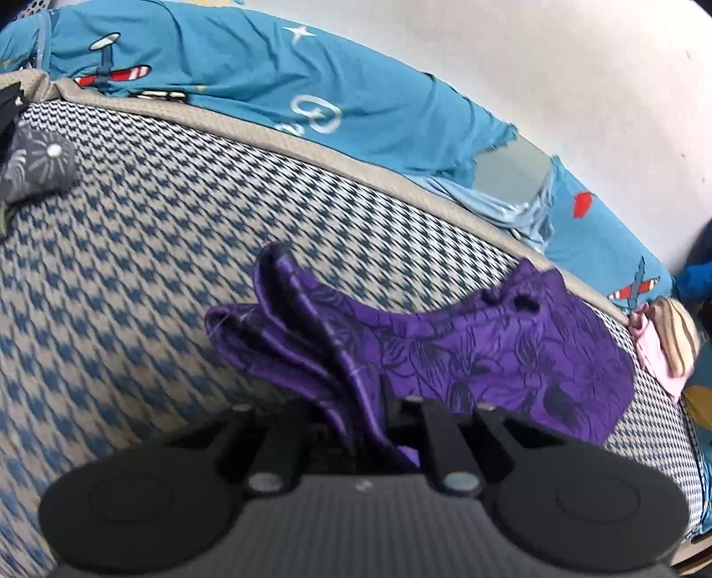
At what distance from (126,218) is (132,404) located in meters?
0.17

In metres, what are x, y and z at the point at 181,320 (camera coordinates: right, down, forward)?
(-0.129, 0.010, 0.210)

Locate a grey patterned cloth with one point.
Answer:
(35,168)

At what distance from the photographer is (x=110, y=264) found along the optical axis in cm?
20.3

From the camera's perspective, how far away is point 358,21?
377mm

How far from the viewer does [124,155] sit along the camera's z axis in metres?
0.27

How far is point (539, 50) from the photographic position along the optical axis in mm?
376

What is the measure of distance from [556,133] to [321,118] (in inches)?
16.71

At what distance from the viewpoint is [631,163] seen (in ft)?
1.59

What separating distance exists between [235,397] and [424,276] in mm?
237

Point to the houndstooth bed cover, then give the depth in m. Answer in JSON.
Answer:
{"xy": [133, 248], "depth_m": 0.222}

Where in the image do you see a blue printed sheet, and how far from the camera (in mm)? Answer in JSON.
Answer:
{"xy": [267, 88], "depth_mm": 373}

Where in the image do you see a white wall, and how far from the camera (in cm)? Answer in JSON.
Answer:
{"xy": [533, 67], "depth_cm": 40.0}

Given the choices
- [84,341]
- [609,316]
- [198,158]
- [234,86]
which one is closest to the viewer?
[84,341]

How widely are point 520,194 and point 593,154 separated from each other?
0.766ft

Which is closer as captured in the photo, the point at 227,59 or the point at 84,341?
the point at 84,341

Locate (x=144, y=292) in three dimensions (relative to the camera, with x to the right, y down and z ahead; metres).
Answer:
(-0.163, -0.010, 0.208)

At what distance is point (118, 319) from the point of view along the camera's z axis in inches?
7.24

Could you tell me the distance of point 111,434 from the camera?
140 mm

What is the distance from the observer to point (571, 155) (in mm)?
499

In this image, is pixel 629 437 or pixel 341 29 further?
pixel 341 29
